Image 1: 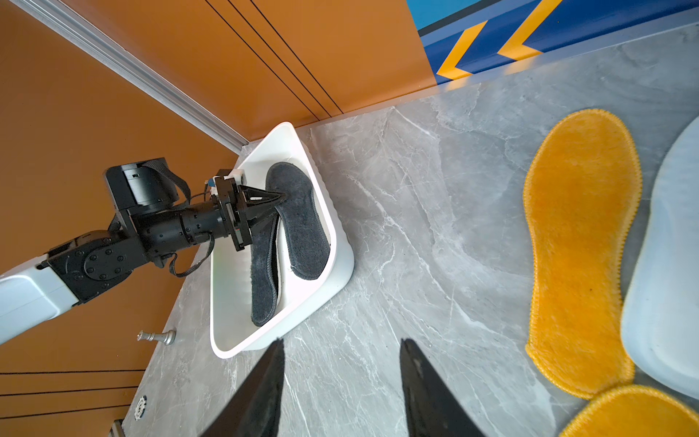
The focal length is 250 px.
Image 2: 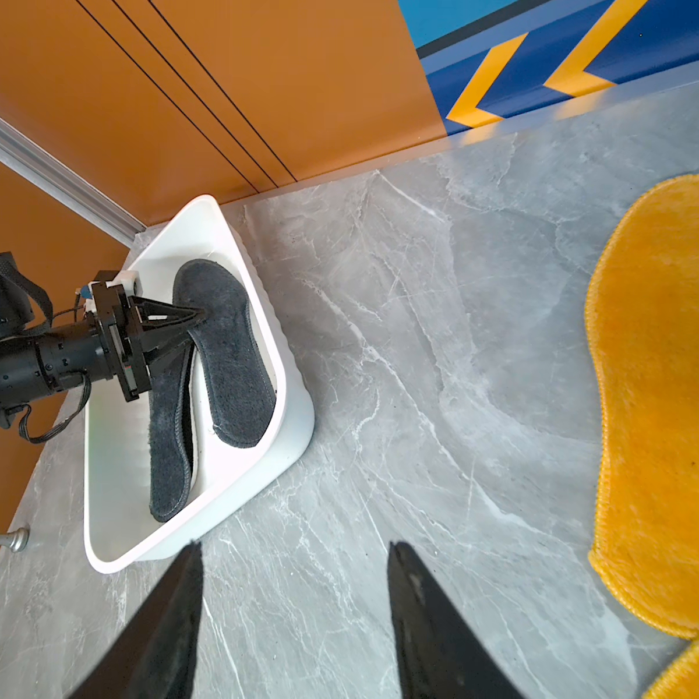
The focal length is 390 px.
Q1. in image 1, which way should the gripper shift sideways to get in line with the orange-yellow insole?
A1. right

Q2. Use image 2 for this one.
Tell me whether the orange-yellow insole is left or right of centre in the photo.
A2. right

